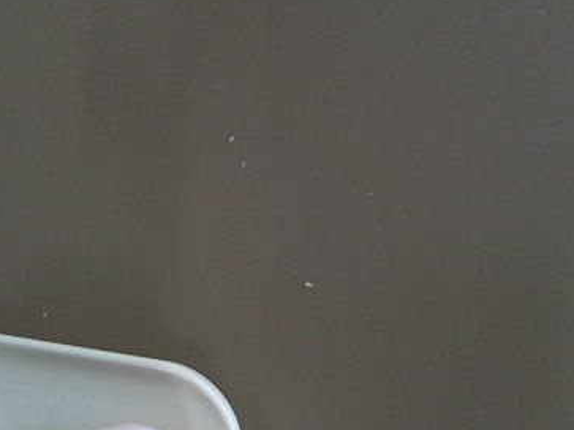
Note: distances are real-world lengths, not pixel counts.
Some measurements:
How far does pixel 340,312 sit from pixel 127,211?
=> About 9 cm
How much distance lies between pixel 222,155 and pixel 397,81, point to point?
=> About 7 cm
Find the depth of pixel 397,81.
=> About 26 cm
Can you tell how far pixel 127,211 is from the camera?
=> About 28 cm
